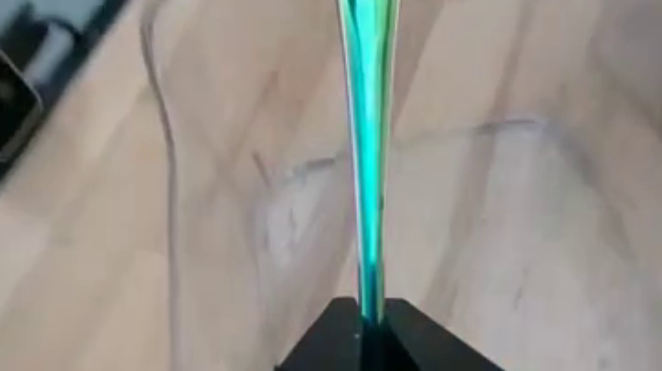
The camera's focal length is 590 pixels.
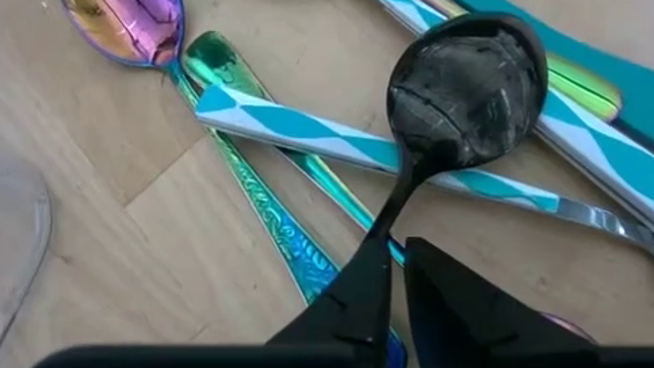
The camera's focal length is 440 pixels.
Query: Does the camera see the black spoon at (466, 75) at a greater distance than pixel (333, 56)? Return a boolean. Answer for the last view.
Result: false
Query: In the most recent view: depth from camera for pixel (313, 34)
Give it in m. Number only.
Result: 0.125
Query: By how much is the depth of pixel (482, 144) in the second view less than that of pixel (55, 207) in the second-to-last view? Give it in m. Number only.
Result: 0.188
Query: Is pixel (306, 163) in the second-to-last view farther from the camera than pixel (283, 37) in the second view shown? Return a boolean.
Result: true
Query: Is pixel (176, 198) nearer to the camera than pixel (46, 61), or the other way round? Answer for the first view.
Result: pixel (176, 198)
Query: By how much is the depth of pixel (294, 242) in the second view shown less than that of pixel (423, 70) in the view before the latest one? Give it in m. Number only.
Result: 0.192
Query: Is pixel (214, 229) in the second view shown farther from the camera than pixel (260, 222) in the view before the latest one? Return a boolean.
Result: false
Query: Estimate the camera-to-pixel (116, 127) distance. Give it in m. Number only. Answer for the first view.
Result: 0.307
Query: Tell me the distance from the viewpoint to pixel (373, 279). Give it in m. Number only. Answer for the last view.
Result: 0.080
